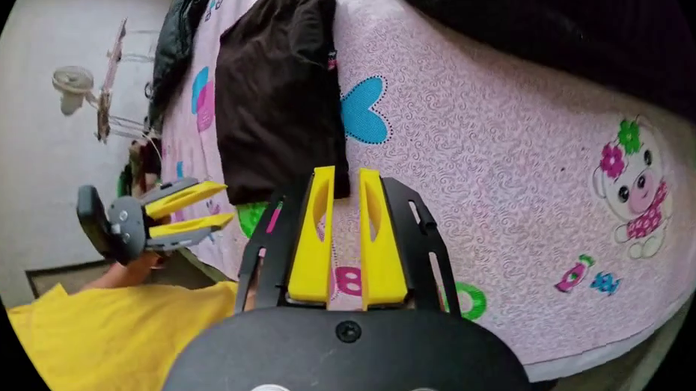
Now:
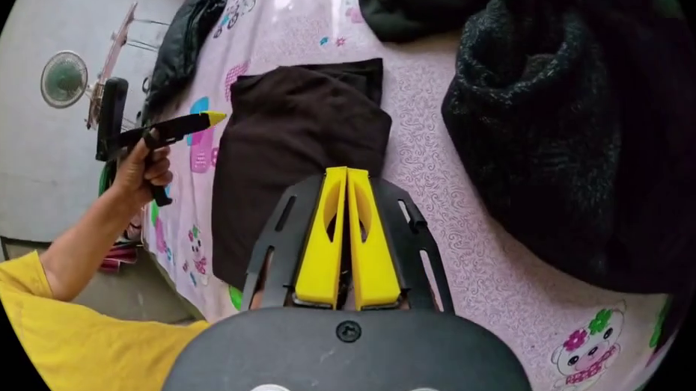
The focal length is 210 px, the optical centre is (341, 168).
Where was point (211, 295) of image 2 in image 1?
[227, 244]
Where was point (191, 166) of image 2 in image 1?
[198, 128]
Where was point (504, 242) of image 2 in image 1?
[472, 54]
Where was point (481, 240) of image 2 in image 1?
[450, 57]
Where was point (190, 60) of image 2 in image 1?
[186, 44]
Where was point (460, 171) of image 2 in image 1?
[413, 14]
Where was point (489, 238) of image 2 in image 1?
[457, 54]
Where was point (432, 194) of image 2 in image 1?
[394, 37]
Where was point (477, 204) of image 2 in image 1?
[434, 31]
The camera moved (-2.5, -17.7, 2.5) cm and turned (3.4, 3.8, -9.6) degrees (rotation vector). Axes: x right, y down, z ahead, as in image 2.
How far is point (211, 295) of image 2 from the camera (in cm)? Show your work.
Match in image 1: (227, 244)
Lens distortion: too large to triangulate
Estimated depth ≈ 45.6 cm
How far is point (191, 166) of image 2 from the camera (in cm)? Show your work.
Match in image 1: (198, 128)
Lens distortion: too large to triangulate
Estimated depth ≈ 57.0 cm
